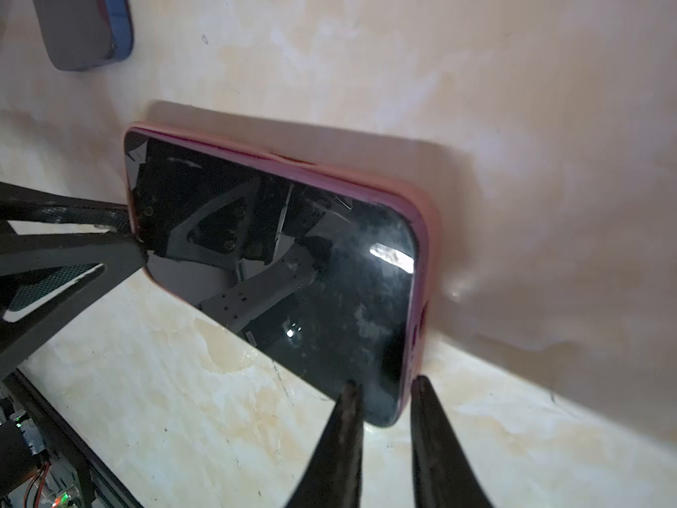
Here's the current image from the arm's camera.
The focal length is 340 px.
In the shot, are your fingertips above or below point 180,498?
Above.
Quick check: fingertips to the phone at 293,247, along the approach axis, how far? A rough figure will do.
~3 centimeters.
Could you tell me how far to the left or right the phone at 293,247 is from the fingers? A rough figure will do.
Left: 3 centimeters.
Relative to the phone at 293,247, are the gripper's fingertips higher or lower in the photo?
Lower.
